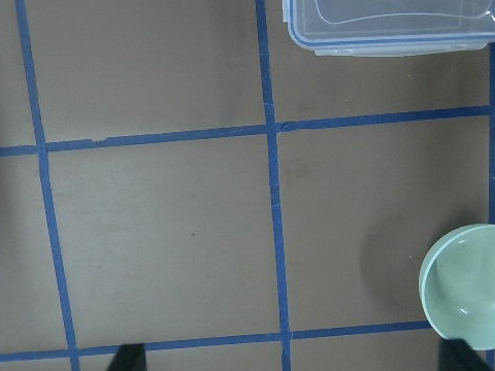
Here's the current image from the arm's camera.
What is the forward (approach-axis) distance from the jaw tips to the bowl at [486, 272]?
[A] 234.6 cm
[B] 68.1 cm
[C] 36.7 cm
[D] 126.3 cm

C

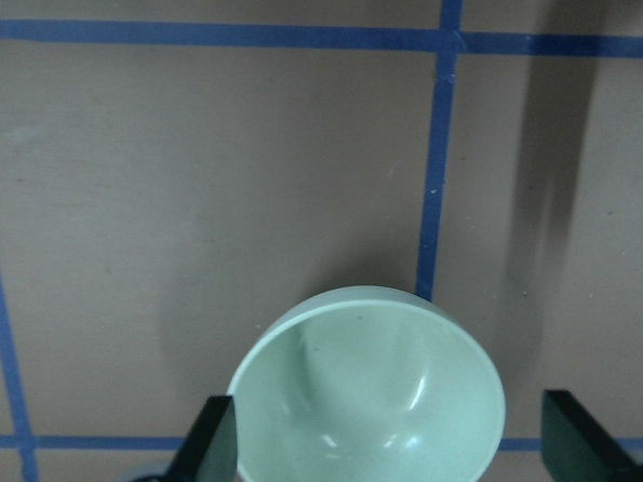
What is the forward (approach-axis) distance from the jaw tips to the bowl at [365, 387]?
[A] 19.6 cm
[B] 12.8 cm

B

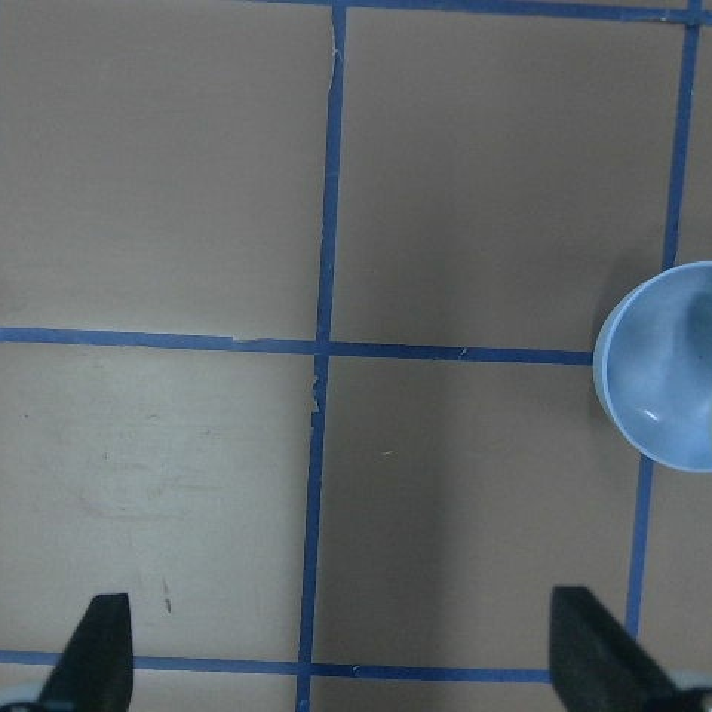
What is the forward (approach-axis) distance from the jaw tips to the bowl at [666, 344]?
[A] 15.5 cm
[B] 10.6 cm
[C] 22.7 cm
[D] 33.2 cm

D

